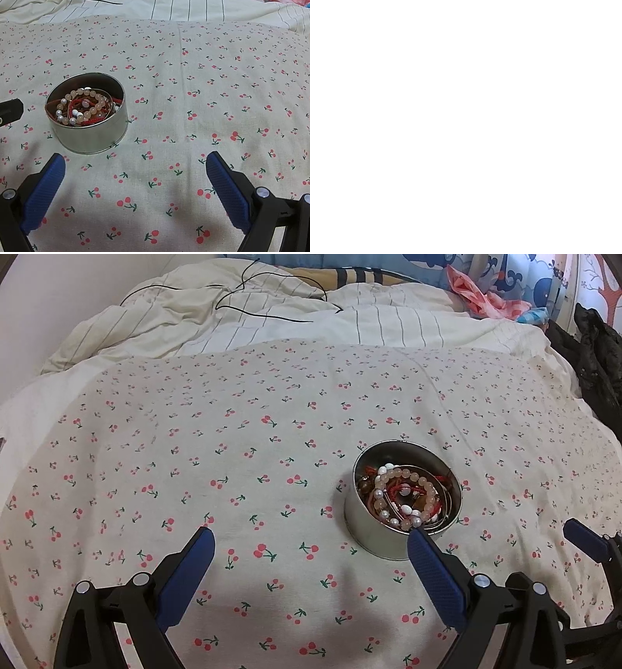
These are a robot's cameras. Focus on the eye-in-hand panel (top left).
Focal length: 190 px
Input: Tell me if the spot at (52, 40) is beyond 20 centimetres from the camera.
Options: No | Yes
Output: Yes
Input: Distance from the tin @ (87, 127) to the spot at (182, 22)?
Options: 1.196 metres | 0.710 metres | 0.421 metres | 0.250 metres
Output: 0.421 metres
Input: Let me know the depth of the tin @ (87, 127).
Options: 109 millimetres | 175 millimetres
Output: 175 millimetres
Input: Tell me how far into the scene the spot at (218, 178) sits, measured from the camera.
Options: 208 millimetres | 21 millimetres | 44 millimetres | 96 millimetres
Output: 96 millimetres
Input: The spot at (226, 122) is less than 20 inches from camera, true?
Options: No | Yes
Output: Yes
